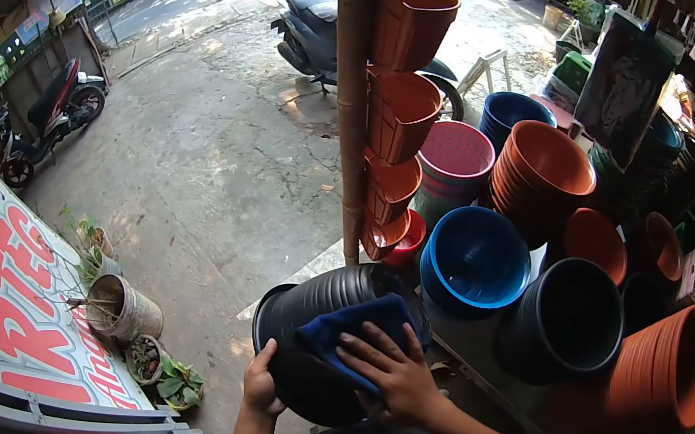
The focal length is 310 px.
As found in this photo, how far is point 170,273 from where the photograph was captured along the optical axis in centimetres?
155.9

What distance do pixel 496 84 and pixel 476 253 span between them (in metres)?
2.398

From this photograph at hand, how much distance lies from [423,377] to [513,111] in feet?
3.551

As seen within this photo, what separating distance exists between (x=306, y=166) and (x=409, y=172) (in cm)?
144.6

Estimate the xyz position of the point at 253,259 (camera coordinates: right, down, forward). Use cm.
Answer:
(-52.5, 24.0, 165.9)

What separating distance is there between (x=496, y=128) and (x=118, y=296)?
193.3 cm

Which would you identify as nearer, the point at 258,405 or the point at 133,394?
the point at 258,405

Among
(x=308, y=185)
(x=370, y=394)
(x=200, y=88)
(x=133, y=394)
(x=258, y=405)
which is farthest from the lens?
(x=200, y=88)

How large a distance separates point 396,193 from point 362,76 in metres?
0.334

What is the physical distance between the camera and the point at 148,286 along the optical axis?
1.541 meters

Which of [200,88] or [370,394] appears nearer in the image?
[370,394]

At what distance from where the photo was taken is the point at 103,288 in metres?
1.233

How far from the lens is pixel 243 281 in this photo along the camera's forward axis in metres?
1.576

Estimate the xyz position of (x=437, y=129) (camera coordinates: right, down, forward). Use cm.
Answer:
(30.5, -29.4, 98.6)

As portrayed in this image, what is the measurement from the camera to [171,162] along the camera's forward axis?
82.13 inches

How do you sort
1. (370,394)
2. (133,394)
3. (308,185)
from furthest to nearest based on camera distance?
1. (308,185)
2. (133,394)
3. (370,394)

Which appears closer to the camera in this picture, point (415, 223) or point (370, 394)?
point (370, 394)

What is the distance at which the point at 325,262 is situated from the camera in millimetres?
1651

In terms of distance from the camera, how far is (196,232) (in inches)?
69.10

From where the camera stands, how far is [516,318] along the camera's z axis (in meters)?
0.667

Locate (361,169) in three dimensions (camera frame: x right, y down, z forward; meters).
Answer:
(0.027, -0.095, 0.609)

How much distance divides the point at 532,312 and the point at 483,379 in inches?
16.47

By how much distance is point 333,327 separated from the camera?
391mm
